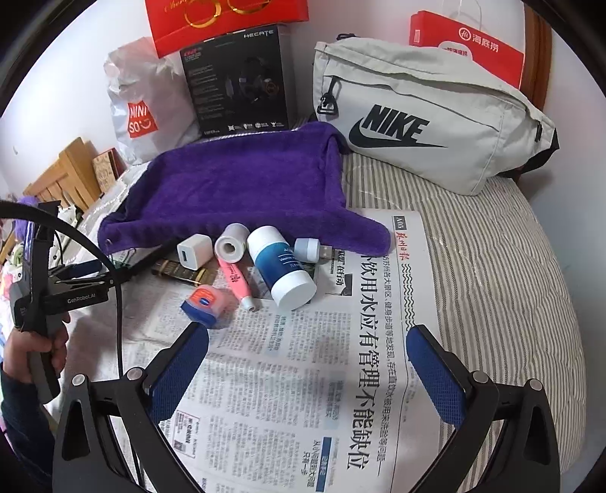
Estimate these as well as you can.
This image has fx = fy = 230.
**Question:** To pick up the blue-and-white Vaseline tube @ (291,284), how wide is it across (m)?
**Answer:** 0.032

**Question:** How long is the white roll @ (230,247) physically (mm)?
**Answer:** 39

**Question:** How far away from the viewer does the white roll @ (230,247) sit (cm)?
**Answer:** 21.8

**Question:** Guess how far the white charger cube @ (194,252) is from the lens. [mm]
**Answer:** 208

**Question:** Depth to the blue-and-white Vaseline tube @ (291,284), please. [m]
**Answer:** 0.177

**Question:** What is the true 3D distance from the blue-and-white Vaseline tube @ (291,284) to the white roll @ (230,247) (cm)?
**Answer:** 8.1

